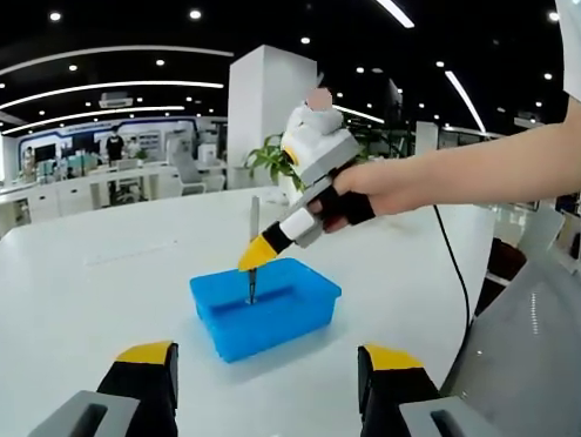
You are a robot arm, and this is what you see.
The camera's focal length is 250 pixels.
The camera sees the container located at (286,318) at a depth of 26.0 cm.
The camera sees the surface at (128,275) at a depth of 38.5 cm.
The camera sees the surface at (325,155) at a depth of 24.2 cm.
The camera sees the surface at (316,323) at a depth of 29.6 cm.
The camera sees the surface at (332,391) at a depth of 20.4 cm.
